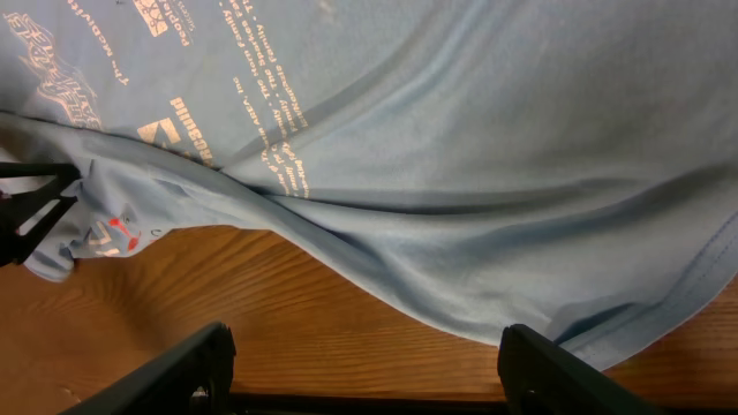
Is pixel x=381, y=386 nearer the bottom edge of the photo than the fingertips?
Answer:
Yes.
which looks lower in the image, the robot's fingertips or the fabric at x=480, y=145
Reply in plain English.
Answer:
The robot's fingertips are lower in the image.
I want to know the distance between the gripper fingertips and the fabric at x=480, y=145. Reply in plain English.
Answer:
Looks like 5.5 in.
